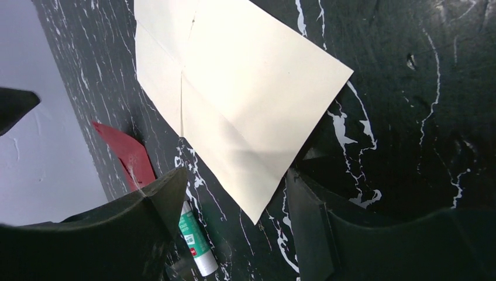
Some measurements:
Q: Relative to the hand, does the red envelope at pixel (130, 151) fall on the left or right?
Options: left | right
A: left
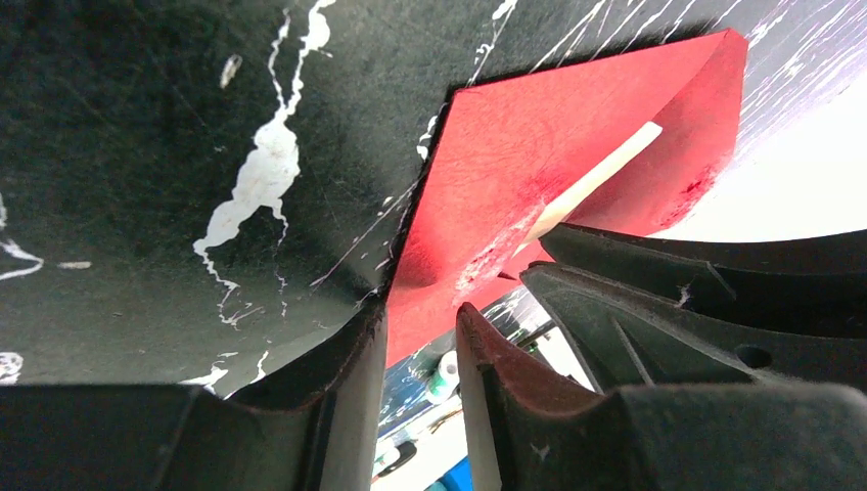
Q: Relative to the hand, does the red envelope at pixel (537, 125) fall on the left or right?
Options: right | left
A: right
